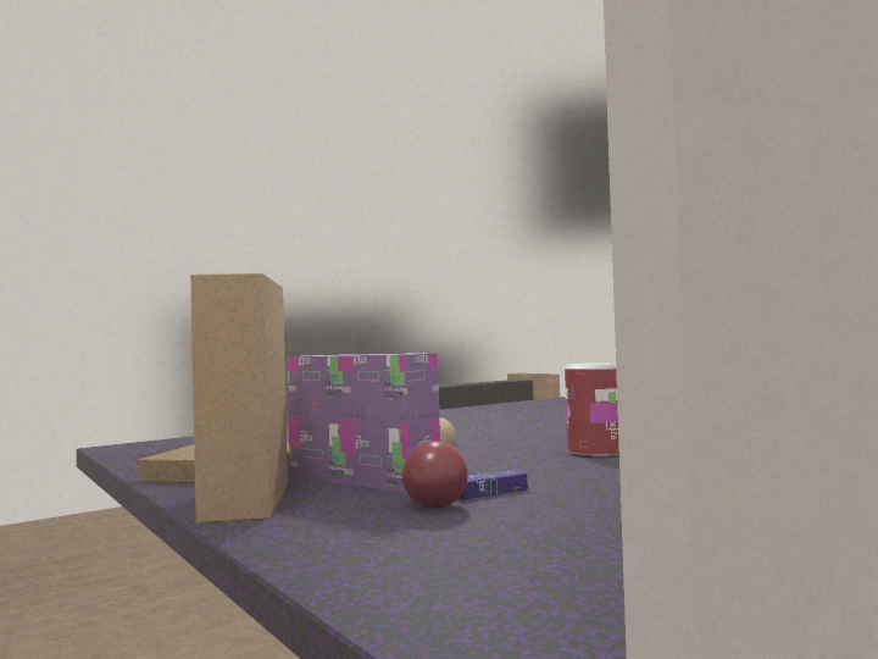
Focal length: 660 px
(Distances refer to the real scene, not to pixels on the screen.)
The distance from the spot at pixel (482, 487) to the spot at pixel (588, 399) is 23 cm.
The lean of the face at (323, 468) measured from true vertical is 0°.
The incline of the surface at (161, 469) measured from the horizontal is 90°.
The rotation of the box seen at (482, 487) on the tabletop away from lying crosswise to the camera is 27°.
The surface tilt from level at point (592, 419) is 90°.
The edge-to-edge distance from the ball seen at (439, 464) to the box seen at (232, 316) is 11 cm.
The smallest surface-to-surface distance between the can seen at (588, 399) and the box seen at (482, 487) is 17 cm.
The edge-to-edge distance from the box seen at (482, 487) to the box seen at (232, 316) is 16 cm.
